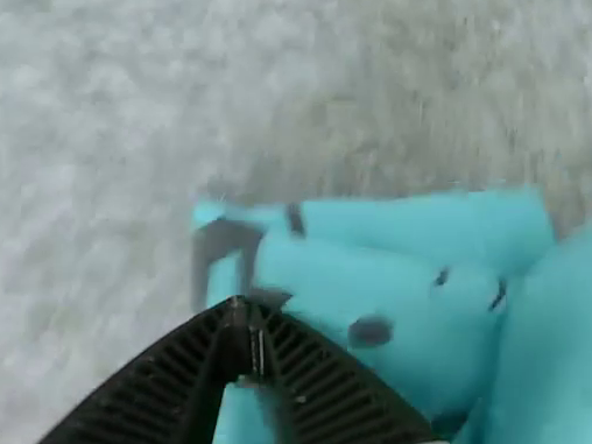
Operator: Say how far the spot at column 322, row 272 is from the spot at column 490, row 340. Use centimetres. Just the number.
Robot: 4.4
Operator: How far is it from the spot at column 523, row 18 over to the spot at column 254, row 120? Use centimetres. Just the number.
Robot: 8.6
Operator: Camera distance of the spot at column 490, row 340? Use centimetres. Just the number.
Robot: 13.3
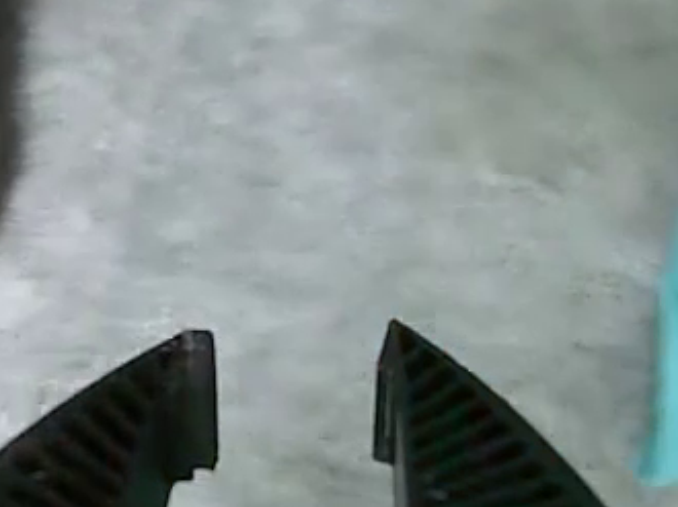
Operator: Say how far the spot at column 305, row 1 is from the spot at column 362, row 466. Use centimetres. Just the number.
Robot: 10.7
Operator: How far is it from the spot at column 157, row 113 over to the spot at column 284, row 70? Use centimetres. Just the number.
Robot: 2.7
Operator: Camera distance of the spot at column 389, row 68? Use centimetres. Just the number.
Robot: 18.4
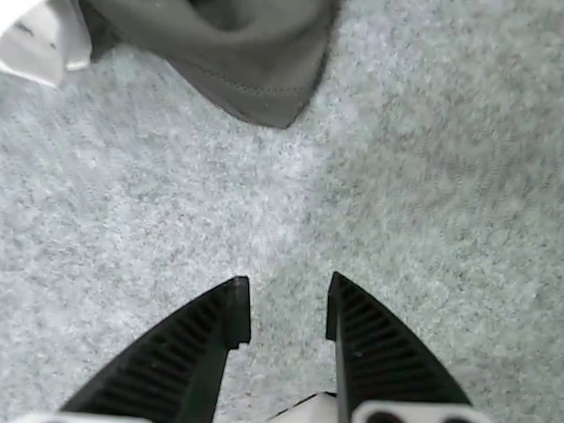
Operator: Say how far the spot at column 301, row 226 is from the spot at column 81, row 37. Use centimetres. Just the number.
Robot: 9.9
Operator: How far is it from the spot at column 325, row 57 over to the spot at column 563, row 54? Use centimetres. Just the number.
Robot: 8.0
Operator: Camera distance of the spot at column 68, row 140? Use centimetres. Just the number.
Robot: 16.3
